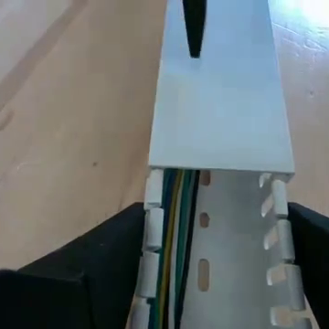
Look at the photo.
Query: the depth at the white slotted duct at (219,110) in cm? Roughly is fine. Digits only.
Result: 11
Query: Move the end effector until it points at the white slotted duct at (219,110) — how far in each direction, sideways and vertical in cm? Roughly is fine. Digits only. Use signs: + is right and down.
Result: (0, -4)
